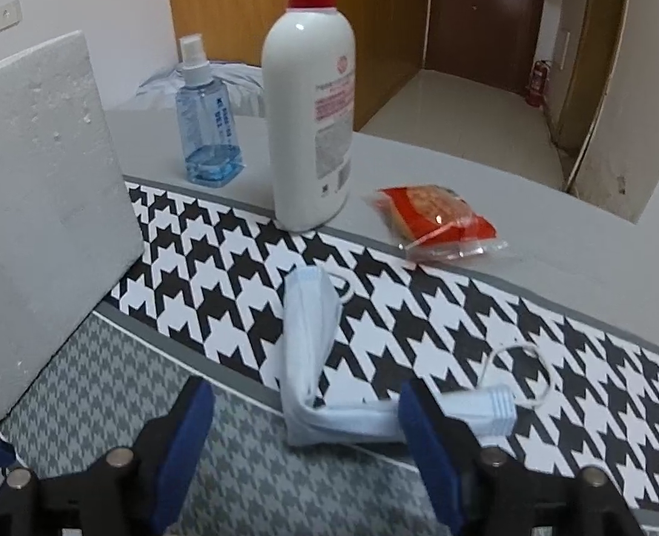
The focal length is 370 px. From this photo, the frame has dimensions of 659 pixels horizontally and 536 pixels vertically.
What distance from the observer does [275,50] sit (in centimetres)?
17.4

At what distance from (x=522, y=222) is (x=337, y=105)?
17.9 cm

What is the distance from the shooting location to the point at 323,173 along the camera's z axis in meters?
0.232

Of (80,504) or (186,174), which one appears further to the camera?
(186,174)

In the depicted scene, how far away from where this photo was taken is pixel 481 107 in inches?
100.60

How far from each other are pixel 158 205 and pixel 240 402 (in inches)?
7.60

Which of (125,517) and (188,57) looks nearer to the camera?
(125,517)

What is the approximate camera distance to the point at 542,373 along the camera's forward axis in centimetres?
18.1

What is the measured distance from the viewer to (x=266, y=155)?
0.340 meters

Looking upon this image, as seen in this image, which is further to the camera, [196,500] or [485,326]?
[485,326]

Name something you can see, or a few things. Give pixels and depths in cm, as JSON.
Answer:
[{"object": "pump bottle", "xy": [311, 105], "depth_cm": 19.3}, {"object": "checked cloth", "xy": [487, 311], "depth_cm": 21.2}, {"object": "desk", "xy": [517, 190], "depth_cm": 30.9}, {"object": "spray bottle", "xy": [208, 117], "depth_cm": 26.5}, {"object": "mask", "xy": [311, 360], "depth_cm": 15.0}]

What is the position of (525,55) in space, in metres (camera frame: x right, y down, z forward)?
(1.844, -1.982, 2.684)

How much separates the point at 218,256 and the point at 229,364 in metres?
0.084

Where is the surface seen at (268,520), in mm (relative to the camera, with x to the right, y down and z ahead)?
(-25, 107, 130)

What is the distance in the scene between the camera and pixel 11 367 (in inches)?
5.72

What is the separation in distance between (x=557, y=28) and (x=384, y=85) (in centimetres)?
190.5

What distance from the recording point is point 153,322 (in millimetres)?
201

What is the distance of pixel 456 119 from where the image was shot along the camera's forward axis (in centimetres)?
233.4
